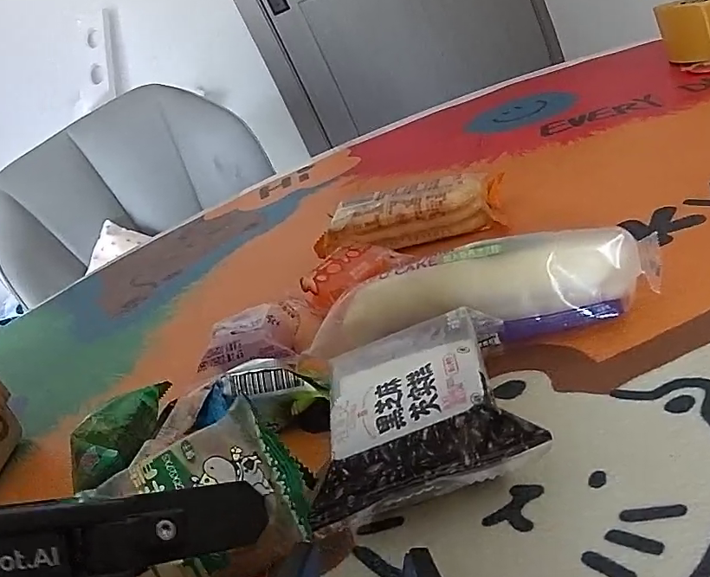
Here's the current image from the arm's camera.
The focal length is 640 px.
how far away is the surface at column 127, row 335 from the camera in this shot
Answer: 430 millimeters
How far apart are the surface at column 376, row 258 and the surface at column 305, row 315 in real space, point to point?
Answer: 46 millimeters
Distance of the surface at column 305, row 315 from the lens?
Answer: 303 millimeters
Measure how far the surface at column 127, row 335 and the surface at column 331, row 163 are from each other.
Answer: 254 millimeters
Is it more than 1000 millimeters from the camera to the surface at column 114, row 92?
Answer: Yes
